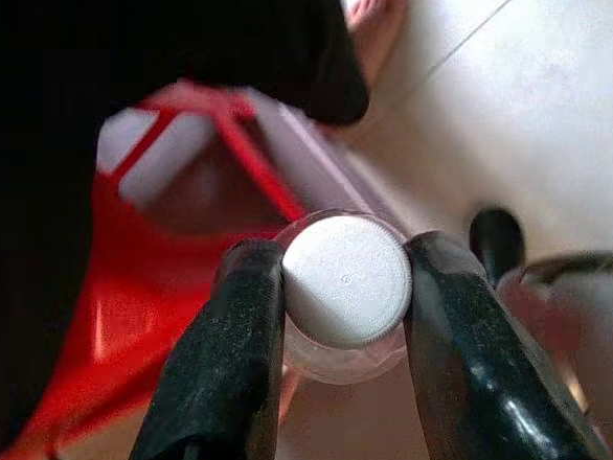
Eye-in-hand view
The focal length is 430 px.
> I want to know how far pixel (536, 136) is from the camera. (in cm) Number only.
57.1
> What's the camera depth reading for pixel (333, 231), in cm? Number only.
9.1
> How far apart are pixel (500, 29) and pixel (536, 136) in real space, point to point, in cm? Number only.
15.4
> Guess how far pixel (421, 15) is from the lens. (in cm) Number only.
60.4
> Could you estimate how far pixel (222, 331) is from the camera, in cm? Number only.
6.3
